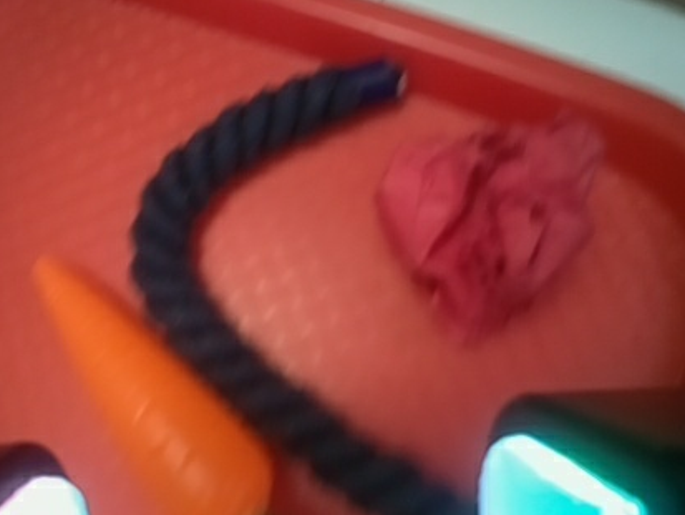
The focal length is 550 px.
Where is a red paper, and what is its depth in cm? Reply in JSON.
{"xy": [490, 218], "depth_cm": 11.9}
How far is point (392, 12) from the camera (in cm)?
15.4
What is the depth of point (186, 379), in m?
0.141
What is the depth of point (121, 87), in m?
0.182
